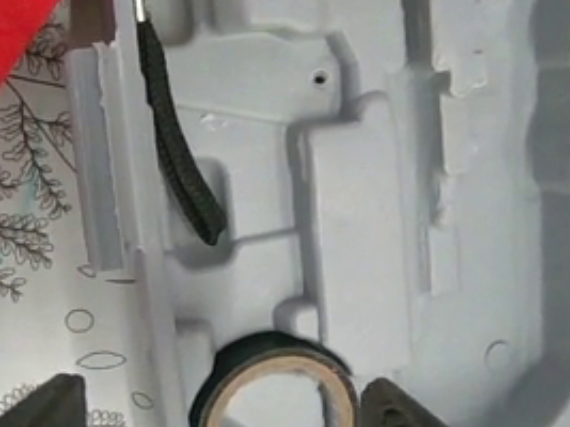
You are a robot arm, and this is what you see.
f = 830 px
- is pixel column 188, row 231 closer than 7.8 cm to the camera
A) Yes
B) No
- B)
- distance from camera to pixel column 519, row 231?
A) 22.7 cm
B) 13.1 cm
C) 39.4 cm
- A)
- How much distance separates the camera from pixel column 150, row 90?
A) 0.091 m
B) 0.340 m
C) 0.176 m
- C)
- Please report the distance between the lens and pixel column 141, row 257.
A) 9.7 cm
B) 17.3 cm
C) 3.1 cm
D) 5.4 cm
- B)
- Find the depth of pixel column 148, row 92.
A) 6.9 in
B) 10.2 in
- A)
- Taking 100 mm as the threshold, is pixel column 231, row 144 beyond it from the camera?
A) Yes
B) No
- A)
